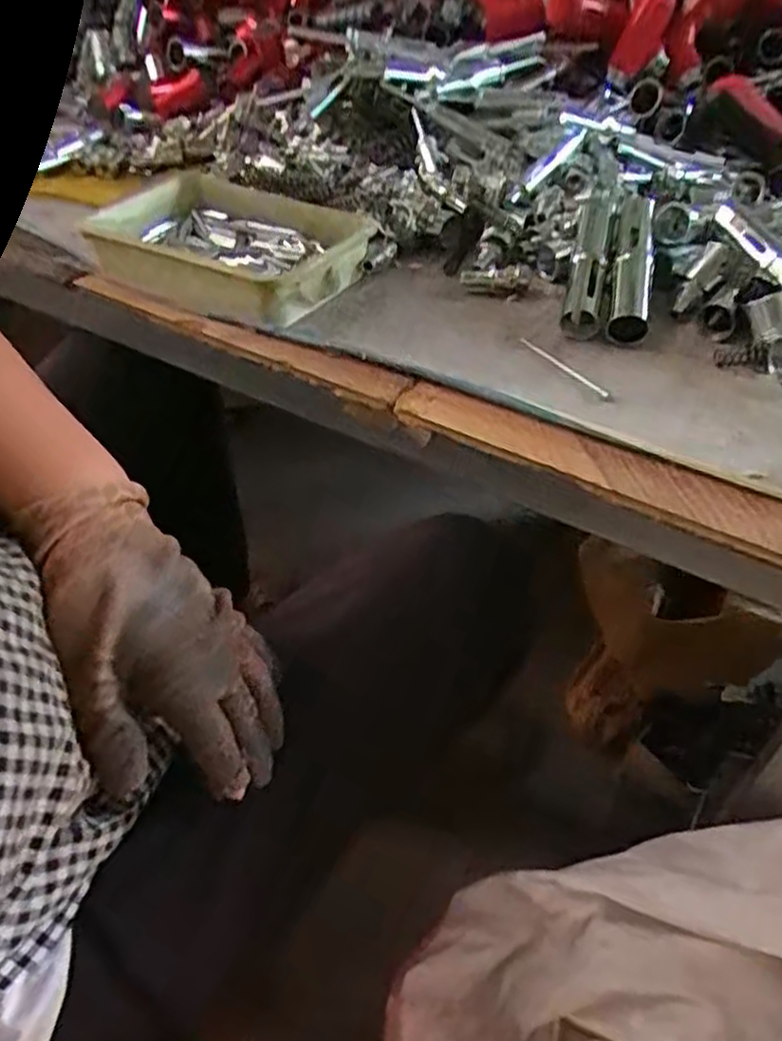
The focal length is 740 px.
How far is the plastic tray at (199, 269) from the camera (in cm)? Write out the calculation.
Edges: (90, 215), (353, 285)
Physical size ≈ 22.0 cm
Size in pixels = √((353 - 90)² + (285 - 215)²) = 272 px
Depth = focal length · physical size / size in pixels = 740 · 22.0 / 272 = 59.9 cm
